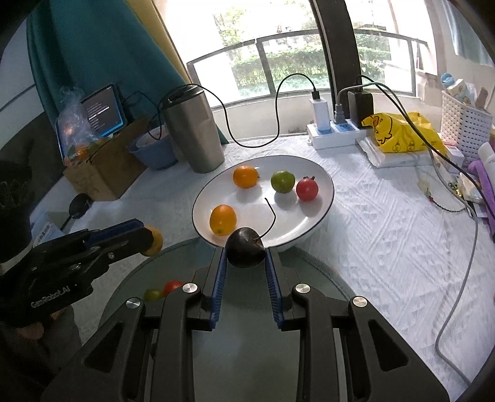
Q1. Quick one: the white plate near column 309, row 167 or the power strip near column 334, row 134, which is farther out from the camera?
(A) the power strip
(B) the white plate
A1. (A)

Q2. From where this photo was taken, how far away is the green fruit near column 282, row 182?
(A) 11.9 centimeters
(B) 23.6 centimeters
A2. (B)

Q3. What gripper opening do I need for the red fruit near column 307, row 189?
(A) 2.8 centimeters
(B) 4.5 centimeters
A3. (A)

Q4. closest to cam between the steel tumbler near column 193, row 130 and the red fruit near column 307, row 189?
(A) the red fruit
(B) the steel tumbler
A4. (A)

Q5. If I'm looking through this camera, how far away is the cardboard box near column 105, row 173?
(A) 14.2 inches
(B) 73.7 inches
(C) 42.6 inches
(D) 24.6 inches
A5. (A)

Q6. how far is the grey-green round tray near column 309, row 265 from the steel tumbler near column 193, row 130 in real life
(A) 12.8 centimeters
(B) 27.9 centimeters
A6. (B)

